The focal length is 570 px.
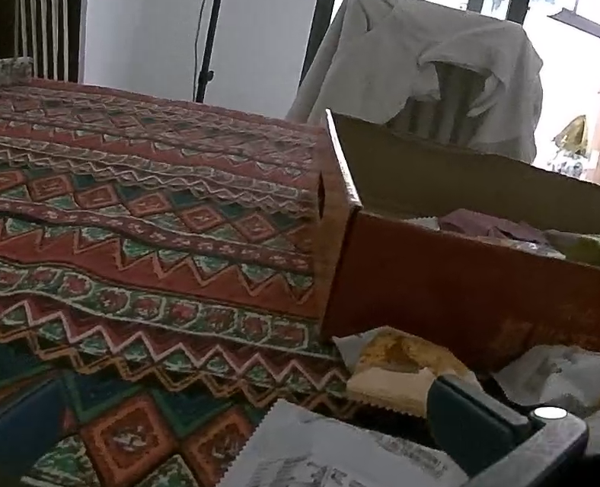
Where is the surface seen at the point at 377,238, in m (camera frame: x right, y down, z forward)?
(0.034, -0.002, 0.248)

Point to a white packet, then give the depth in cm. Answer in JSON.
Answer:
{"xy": [328, 476], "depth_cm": 17.5}

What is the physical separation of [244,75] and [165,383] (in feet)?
5.754

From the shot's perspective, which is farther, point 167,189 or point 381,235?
point 167,189

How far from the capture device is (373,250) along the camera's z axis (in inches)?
9.86

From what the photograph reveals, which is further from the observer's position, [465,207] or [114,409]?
[465,207]

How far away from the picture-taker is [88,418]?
7.52 inches

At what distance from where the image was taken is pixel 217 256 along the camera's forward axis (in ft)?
1.092

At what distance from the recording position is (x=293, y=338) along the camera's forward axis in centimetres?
27.2

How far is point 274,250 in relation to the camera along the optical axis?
358 mm

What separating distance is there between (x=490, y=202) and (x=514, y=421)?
0.401 meters

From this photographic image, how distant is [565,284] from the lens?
0.257 meters

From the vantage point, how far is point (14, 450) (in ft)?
0.319

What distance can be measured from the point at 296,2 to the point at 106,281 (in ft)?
5.808

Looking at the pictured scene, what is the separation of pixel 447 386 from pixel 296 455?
7.7 centimetres

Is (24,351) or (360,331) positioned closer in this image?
(24,351)

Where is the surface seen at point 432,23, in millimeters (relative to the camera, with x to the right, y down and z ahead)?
(303, -487, 1182)

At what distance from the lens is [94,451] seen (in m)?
0.178
